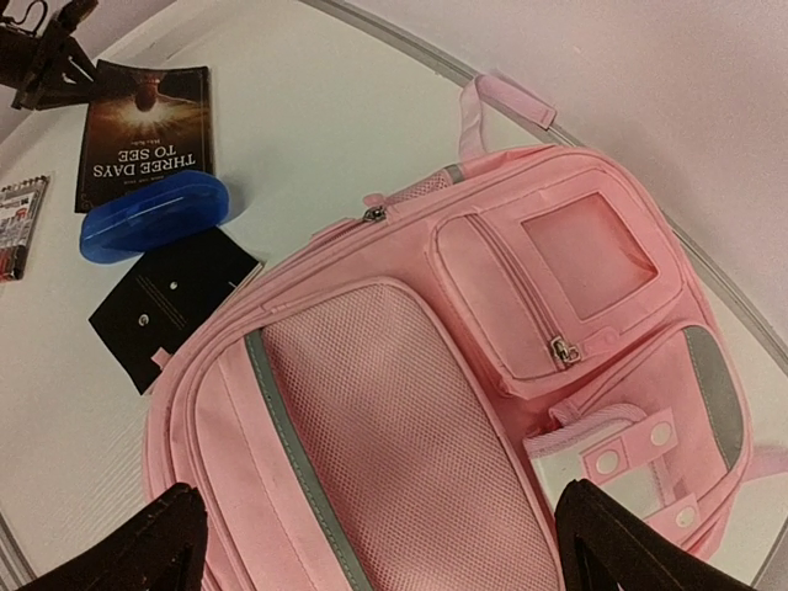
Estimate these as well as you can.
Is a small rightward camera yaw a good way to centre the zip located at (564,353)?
yes
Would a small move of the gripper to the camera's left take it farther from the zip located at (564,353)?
yes
